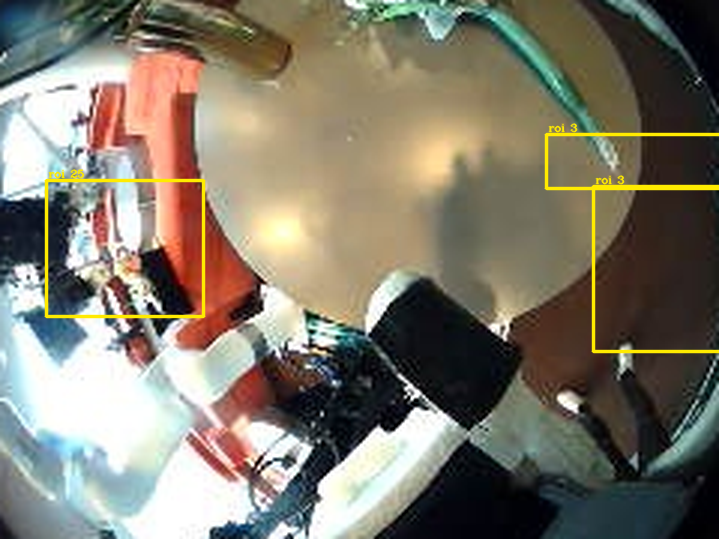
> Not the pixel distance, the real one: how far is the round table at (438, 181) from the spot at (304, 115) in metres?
0.249 m
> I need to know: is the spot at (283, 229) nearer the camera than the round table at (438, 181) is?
no
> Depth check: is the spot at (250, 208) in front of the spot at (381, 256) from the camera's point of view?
no
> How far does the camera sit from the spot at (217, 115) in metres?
0.399 m
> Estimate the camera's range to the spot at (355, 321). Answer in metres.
0.412 m
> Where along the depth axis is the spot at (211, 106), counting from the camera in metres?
0.398 m
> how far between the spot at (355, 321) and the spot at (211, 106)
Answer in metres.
0.597 m
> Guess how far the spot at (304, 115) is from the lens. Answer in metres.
0.335 m
